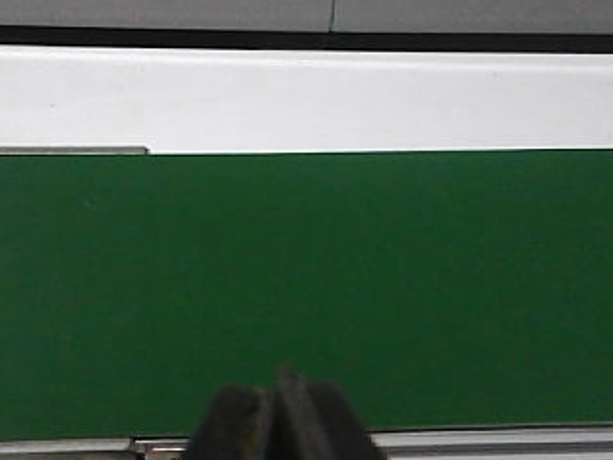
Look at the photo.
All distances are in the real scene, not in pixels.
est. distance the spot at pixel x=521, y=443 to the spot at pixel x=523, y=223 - 4.3 inches.
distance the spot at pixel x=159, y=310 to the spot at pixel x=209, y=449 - 10.9 inches.
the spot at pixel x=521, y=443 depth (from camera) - 13.5 inches.
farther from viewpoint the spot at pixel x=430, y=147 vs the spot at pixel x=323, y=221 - The spot at pixel x=430, y=147.
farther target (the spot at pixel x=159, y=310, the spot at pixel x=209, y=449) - The spot at pixel x=159, y=310.
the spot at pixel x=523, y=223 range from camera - 16.3 inches.
